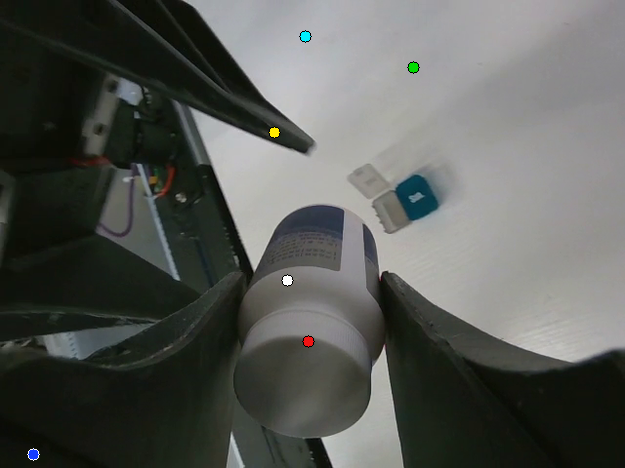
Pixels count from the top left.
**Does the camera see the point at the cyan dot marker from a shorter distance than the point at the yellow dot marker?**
No.

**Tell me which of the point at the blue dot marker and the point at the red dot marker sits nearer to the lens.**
The point at the blue dot marker.

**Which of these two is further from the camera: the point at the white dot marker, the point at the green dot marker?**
The point at the green dot marker.

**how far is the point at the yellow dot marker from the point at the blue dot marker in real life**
Around 11.7cm.

